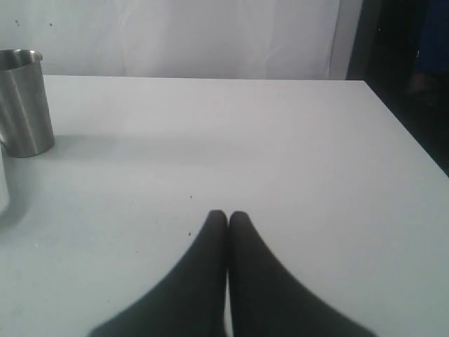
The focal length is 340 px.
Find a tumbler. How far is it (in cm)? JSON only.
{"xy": [22, 102], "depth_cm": 42.8}
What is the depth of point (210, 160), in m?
0.47
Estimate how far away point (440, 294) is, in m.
0.29
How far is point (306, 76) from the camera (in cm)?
73.4
